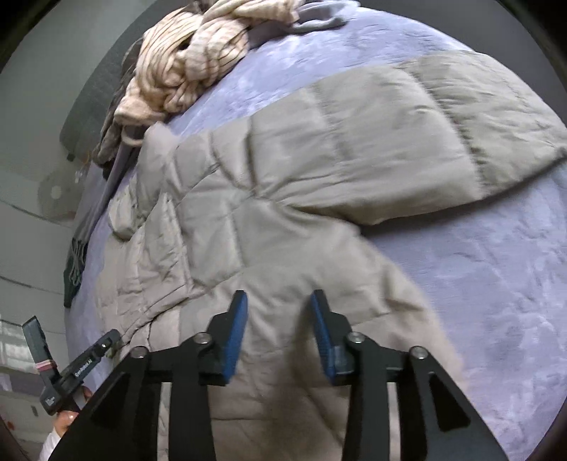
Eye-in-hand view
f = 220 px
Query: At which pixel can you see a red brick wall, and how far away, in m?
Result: This photo doesn't show any red brick wall.
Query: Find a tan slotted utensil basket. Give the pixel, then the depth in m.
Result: I can't tell, because I don't see any tan slotted utensil basket.
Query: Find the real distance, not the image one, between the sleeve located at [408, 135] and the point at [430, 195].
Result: ~0.04m
